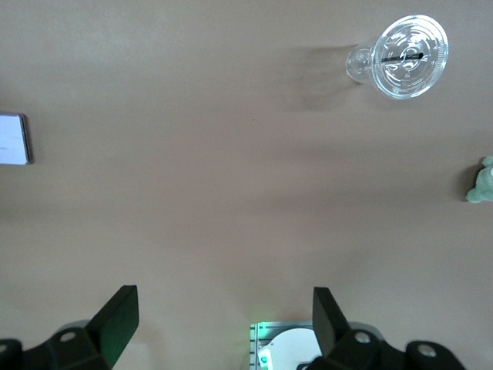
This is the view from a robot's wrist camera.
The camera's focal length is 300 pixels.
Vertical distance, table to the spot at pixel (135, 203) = 0.0 cm.
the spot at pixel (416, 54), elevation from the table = 14.4 cm.
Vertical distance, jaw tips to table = 40.2 cm.
